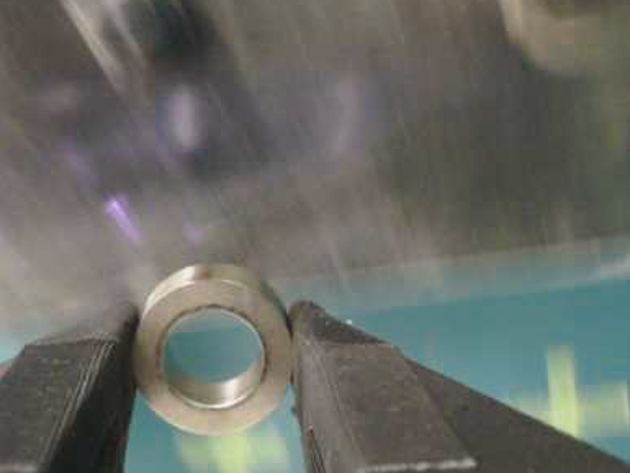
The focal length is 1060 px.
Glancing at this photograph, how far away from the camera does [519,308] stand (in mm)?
232

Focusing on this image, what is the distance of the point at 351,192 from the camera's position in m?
0.202

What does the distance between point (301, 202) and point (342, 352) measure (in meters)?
0.079

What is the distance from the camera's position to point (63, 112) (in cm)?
19.7

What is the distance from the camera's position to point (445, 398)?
0.359ft

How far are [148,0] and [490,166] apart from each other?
7.0 centimetres

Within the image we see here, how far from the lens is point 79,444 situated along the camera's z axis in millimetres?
112

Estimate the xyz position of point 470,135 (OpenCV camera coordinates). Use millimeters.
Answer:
(29, -19, 202)

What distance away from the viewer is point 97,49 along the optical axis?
197mm

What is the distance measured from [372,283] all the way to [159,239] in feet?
0.136

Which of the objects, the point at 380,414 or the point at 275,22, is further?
the point at 275,22

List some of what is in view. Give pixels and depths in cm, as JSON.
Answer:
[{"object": "washer", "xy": [215, 347], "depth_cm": 22.9}, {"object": "metal plate", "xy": [365, 102], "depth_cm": 20.0}]

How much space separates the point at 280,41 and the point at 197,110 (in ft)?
0.065

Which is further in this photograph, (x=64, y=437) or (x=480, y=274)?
(x=480, y=274)

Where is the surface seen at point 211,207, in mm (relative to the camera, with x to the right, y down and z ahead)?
(-19, -6, 200)

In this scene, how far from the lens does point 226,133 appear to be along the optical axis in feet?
0.654

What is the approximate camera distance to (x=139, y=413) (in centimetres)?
23.1
